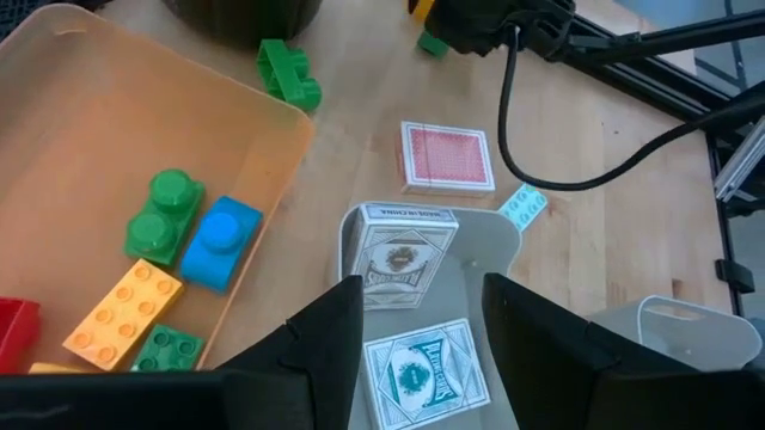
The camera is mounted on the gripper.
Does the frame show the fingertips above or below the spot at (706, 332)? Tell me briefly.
In the frame, the fingertips are above the spot at (706, 332).
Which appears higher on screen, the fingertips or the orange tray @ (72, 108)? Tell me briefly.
In the camera image, the orange tray @ (72, 108) appears higher than the fingertips.
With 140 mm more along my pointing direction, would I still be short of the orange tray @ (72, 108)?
yes
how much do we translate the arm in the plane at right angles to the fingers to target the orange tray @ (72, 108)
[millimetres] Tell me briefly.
247 mm left and 36 mm up should do it.
